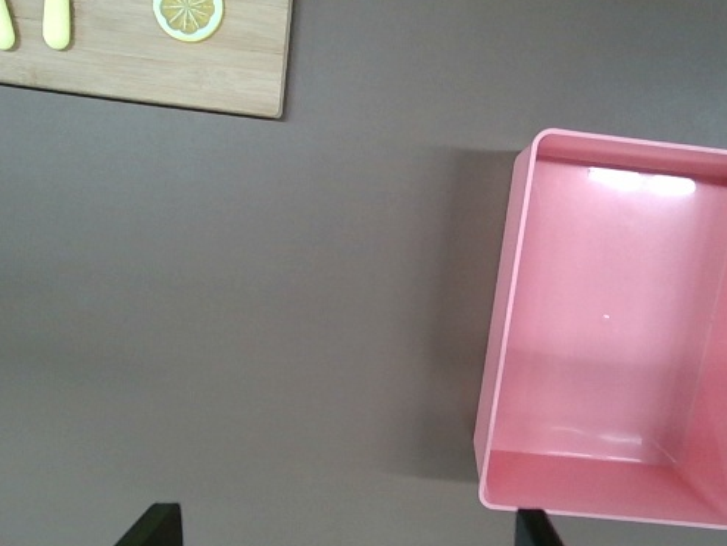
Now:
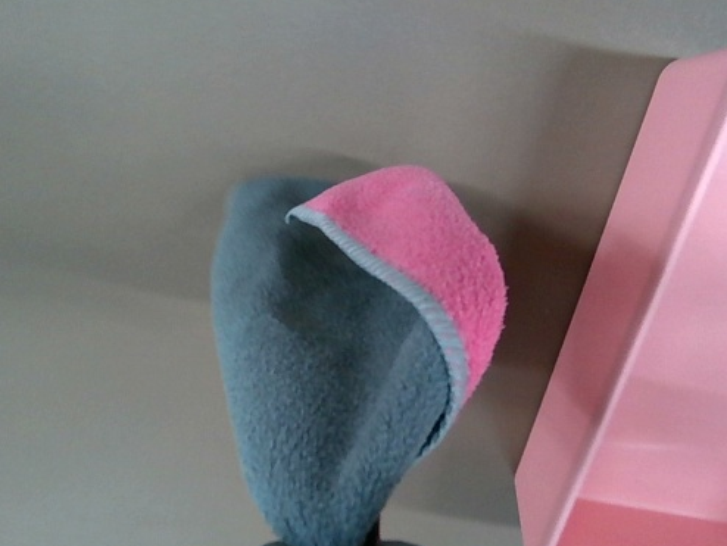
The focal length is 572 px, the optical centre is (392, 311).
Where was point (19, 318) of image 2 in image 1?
[131, 356]
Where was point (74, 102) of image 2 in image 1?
[171, 215]
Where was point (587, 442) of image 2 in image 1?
[497, 378]
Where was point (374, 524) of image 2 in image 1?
on the gripper
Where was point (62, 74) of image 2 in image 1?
[165, 200]
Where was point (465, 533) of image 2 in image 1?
[446, 492]
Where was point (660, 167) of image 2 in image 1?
[513, 212]
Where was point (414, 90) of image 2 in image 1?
[370, 187]
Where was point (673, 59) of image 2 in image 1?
[519, 154]
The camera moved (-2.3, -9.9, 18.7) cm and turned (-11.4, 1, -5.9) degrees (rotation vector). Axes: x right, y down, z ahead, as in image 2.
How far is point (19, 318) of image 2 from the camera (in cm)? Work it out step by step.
Same point in image 1: (131, 356)
Lens distortion: small
With the camera's turn undone = (131, 356) rotated by (11.4, -1, 5.9) degrees = (119, 214)
Parallax in y = 214 - 318 = -104 px
Pixels from centre = 214 - 311 = -97 px
Depth = (focal length * move down - pixels from centre * move ahead) / parallax = (572 * (-9.9) - (-97) * 18.7) / (-104) = (-5662.8 - (-1813.9)) / (-104) = -3848.9 / (-104) = 37.0 cm
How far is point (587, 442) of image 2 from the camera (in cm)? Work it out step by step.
Same point in image 1: (497, 378)
Lens distortion: small
With the camera's turn undone = (497, 378) rotated by (11.4, -1, 5.9) degrees = (485, 274)
Parallax in y = 274 - 442 = -168 px
Pixels from centre = 274 - 311 = -37 px
Depth = (focal length * move down - pixels from centre * move ahead) / parallax = (572 * (-9.9) - (-37) * 18.7) / (-168) = (-5662.8 - (-691.9)) / (-168) = -4970.9 / (-168) = 29.6 cm
